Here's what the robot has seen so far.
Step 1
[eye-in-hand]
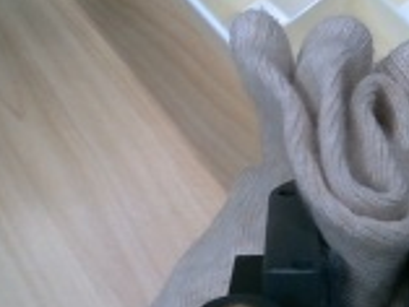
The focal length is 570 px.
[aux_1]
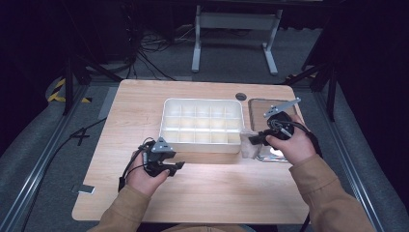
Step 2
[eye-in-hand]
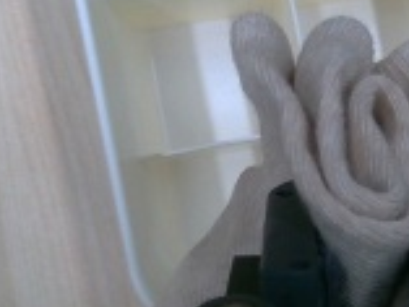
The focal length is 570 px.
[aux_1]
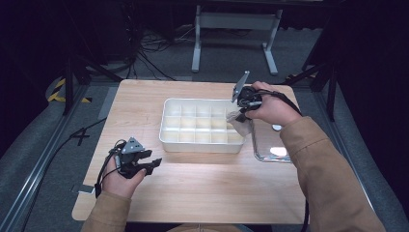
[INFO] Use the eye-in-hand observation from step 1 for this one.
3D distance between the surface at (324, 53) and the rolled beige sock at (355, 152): 17 mm
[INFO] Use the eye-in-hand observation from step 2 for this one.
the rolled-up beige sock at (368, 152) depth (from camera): 85 mm
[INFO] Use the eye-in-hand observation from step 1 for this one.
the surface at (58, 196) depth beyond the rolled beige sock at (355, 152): 219 mm
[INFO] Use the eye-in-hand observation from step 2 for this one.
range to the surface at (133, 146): 205 mm
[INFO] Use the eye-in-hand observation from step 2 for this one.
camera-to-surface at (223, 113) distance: 251 mm
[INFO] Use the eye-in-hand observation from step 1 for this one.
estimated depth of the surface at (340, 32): 91 mm
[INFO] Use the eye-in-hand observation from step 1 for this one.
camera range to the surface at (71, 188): 303 mm
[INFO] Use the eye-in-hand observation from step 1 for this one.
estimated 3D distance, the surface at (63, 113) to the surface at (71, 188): 45 mm
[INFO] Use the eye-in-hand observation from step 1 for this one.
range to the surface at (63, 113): 324 mm
